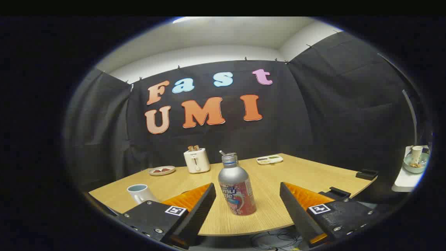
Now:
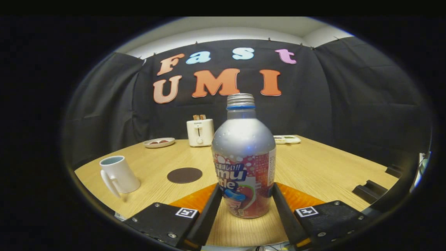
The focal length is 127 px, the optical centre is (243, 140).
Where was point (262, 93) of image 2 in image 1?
[245, 119]
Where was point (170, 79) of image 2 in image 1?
[160, 109]
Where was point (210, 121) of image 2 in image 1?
[203, 151]
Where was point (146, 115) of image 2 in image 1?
[143, 145]
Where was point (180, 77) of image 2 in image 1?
[169, 108]
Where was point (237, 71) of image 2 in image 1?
[220, 99]
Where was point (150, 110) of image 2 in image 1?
[145, 140]
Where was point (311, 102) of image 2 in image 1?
[289, 120]
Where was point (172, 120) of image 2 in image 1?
[168, 149]
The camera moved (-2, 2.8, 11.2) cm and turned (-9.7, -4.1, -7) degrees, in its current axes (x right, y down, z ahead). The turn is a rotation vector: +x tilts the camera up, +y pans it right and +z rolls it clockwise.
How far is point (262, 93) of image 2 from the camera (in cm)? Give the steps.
Same point in image 1: (245, 119)
Lens distortion: too large to triangulate
Estimated depth ≈ 86.6 cm
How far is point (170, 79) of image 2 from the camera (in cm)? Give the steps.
Same point in image 1: (160, 109)
Lens distortion: too large to triangulate
Estimated depth ≈ 75.1 cm
